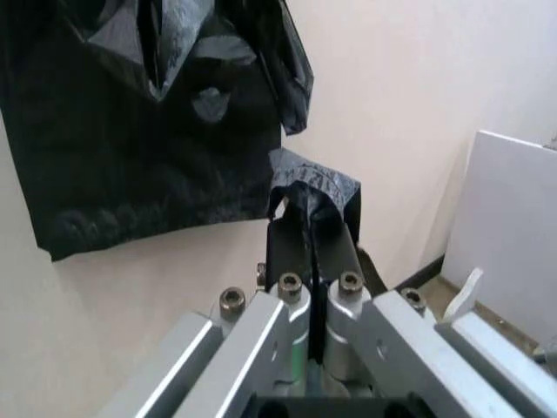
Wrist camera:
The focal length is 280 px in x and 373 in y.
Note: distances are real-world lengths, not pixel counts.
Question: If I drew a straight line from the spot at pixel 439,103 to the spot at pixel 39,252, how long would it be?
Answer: 839 millimetres.

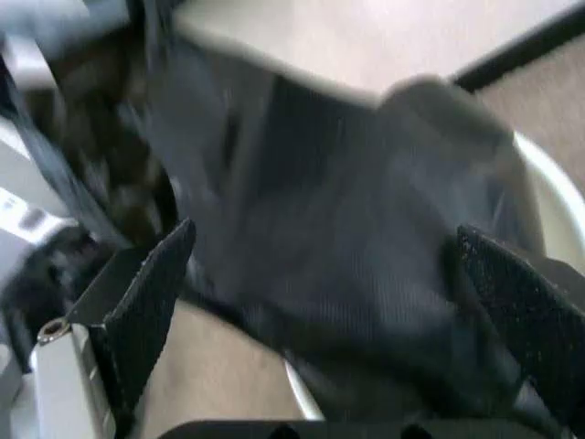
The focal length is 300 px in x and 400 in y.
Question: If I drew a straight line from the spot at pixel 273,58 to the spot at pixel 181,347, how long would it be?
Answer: 567 millimetres.

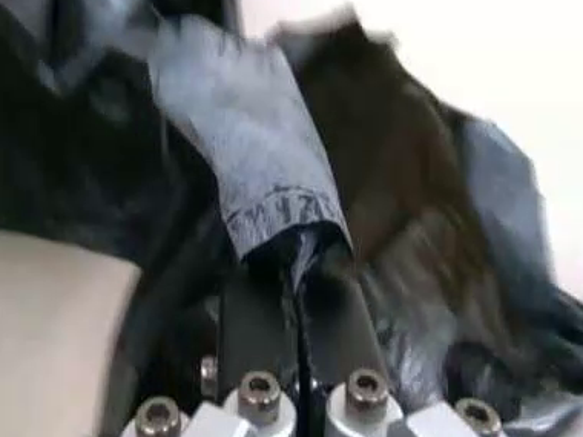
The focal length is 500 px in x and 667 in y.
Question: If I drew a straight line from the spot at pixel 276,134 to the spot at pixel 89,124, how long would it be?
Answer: 339 millimetres.

